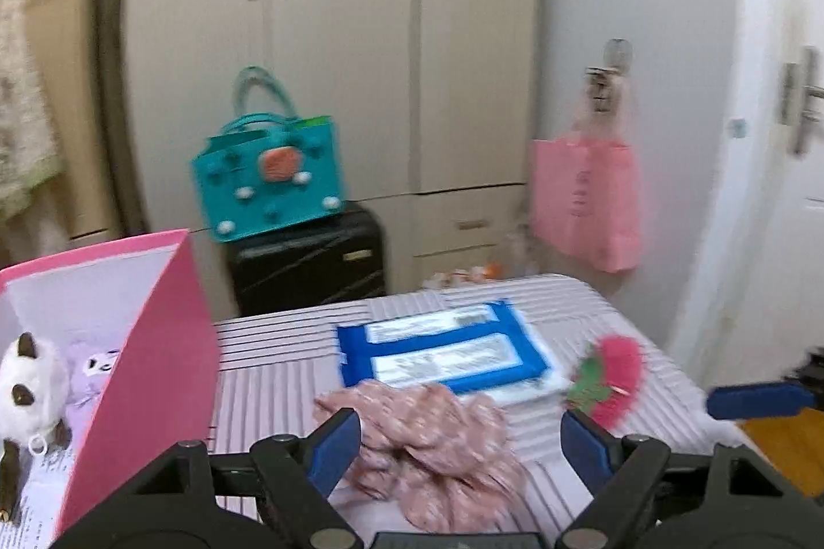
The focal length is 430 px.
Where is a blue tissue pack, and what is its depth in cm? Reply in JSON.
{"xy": [471, 348], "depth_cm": 29.2}
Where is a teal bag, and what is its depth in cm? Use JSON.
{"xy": [269, 171], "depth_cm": 75.4}
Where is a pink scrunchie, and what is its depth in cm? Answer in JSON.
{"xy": [432, 449], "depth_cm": 19.7}
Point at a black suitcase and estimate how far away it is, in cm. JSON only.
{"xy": [330, 260], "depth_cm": 88.3}
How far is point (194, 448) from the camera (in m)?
0.087
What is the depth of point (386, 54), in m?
0.899
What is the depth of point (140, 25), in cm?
59.8
